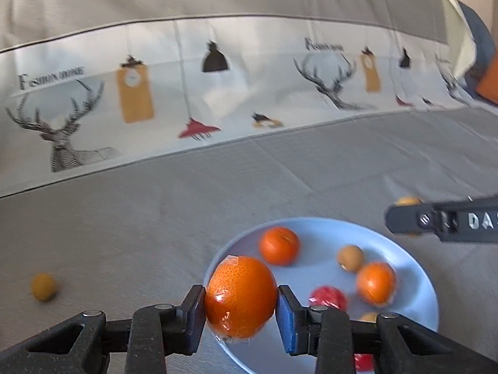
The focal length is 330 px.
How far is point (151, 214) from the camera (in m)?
0.389
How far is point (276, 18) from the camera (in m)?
0.636
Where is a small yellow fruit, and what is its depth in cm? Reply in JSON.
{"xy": [44, 286], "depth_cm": 26.0}
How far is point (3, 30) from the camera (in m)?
0.400
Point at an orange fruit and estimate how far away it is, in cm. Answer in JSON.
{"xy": [240, 292], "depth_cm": 13.5}
